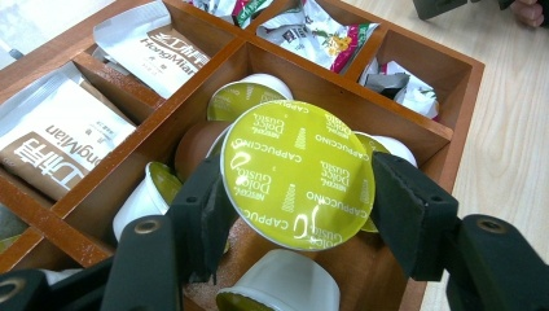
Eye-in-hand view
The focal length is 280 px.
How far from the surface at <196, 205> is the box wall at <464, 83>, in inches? 6.7
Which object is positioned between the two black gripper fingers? A coffee capsule
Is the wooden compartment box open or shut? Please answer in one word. Open
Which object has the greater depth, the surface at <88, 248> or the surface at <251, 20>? surface at <251, 20>
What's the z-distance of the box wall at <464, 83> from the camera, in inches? 6.4
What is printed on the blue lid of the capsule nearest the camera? The lid is green, printed with "Cappuccino".
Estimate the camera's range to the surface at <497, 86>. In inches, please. 9.2
